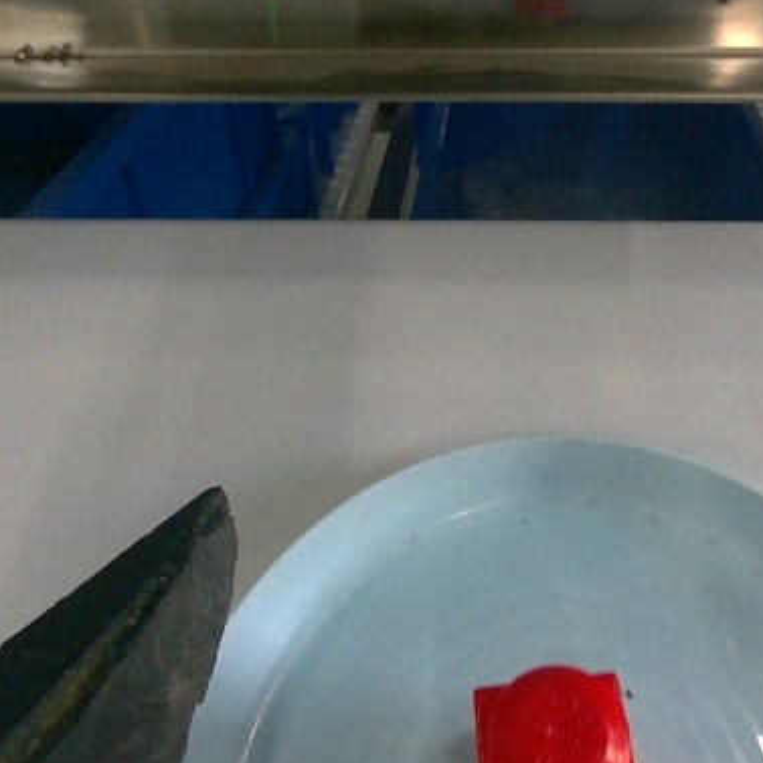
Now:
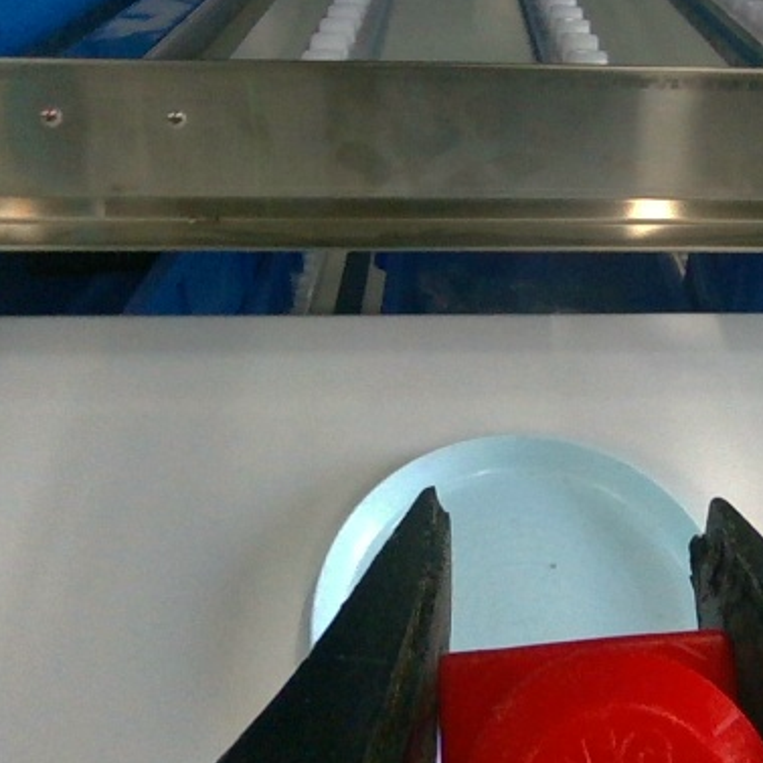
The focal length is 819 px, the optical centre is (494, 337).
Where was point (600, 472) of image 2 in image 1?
[718, 509]
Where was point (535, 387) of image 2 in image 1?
[605, 344]
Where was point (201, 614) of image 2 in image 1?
out of view
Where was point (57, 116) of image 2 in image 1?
out of view
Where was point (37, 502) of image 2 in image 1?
out of view
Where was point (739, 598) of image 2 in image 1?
on the gripper
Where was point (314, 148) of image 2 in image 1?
out of view
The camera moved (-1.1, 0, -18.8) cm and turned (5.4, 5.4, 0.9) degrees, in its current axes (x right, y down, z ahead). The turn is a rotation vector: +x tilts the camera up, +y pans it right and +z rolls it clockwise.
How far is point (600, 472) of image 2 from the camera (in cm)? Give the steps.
Same point in image 1: (718, 509)
Lens distortion: small
Without the rotation = (718, 509) rotated by (-5.4, -5.4, -0.9) degrees = (644, 584)
Parallax in y = 584 - 472 = 112 px
Pixels from centre = 584 - 337 = 247 px
Depth = (focal length × move down - pixels from centre × move ahead) / parallax = (819 × 0 - 247 × (-18.8)) / 112 = (0 - (-4643.6)) / 112 = 4643.6 / 112 = 41.5 cm
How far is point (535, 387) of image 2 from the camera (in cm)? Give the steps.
Same point in image 1: (605, 344)
Lens distortion: small
Without the rotation = (605, 344) rotated by (-5.4, -5.4, -0.9) degrees = (528, 420)
Parallax in y = 420 - 387 = 33 px
Pixels from centre = 420 - 337 = 83 px
Depth = (focal length × move down - pixels from centre × move ahead) / parallax = (819 × 0 - 83 × (-18.8)) / 33 = (0 - (-1560.4)) / 33 = 1560.4 / 33 = 47.3 cm
